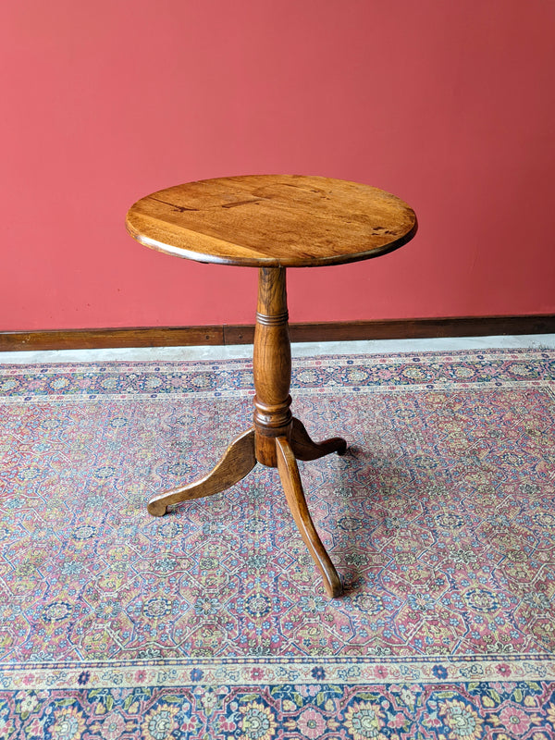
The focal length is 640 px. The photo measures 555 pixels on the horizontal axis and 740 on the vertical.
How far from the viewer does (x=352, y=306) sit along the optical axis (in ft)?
9.75

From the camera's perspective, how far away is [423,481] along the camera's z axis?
2.13m

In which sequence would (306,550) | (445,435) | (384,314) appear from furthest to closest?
(384,314)
(445,435)
(306,550)

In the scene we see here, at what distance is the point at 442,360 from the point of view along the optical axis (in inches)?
112

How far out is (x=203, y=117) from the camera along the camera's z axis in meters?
2.59

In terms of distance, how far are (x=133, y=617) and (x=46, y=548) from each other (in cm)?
39

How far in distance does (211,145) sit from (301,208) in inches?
46.4

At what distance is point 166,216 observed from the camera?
61.7 inches

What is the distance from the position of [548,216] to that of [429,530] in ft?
5.46

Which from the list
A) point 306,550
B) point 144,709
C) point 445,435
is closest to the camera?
point 144,709

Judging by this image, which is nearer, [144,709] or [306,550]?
[144,709]

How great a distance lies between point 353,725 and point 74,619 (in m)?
0.75

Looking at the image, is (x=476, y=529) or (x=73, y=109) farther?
(x=73, y=109)

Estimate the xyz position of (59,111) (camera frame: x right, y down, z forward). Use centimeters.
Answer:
(-87, -103, 256)

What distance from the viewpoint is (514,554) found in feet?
6.01

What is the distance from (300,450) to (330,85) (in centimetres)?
149

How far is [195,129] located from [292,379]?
1.10 meters

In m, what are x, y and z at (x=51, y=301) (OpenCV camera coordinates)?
(-1.03, -0.31, 2.90)

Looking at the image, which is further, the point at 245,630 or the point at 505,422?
the point at 505,422

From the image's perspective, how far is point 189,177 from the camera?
2695mm

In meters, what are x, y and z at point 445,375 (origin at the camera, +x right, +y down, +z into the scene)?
(0.72, 0.02, 2.74)

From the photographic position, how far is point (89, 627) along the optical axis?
163 cm

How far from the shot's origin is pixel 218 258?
53.0 inches
